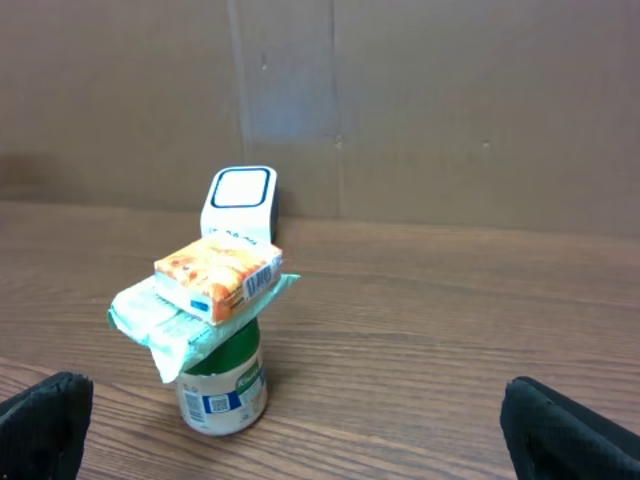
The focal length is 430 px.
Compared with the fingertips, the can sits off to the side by 5 cm left.
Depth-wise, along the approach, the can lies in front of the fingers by 15 cm.
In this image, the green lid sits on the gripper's left.
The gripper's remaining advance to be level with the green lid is 16 cm.
